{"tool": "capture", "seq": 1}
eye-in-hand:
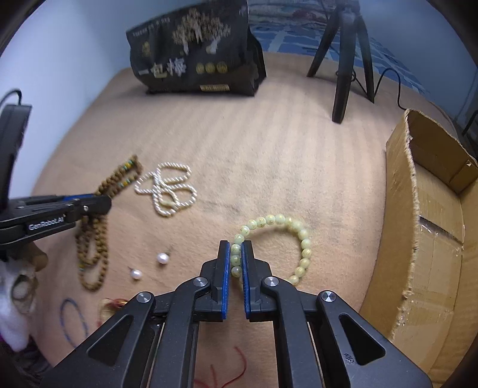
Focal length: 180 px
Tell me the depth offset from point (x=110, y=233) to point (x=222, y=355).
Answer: -6.2 cm
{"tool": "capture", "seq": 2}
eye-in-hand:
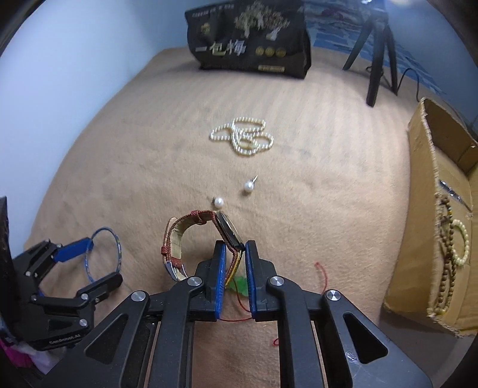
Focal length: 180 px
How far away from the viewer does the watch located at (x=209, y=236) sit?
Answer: 15.8 cm
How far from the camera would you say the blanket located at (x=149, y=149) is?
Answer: 22.9 cm
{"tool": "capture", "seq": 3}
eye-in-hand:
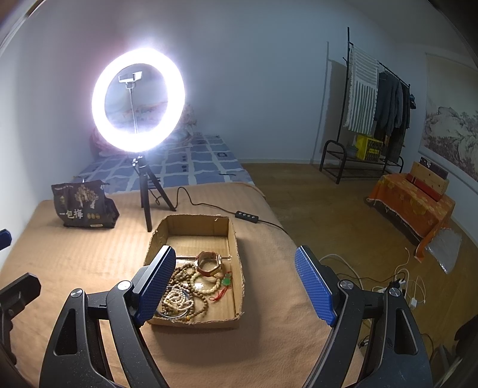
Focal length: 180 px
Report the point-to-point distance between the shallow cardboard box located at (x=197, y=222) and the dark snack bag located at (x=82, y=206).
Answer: 37.3 cm
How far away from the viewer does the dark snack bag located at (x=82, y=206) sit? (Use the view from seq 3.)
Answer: 41.6 cm
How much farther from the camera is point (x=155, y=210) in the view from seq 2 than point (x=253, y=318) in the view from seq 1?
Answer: 11.6 cm
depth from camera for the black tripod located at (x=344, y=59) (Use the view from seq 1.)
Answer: 14.6 cm
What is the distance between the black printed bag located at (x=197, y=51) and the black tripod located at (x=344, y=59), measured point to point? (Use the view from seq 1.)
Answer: 19.7 cm
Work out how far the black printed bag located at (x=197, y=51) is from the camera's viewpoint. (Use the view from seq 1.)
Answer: 19.6 cm
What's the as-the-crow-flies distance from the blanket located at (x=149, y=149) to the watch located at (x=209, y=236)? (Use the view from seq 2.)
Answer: 15.6 cm
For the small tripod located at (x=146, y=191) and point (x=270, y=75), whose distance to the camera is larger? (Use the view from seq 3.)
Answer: point (x=270, y=75)
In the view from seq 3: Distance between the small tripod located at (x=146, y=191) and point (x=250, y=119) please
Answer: 149.2 cm
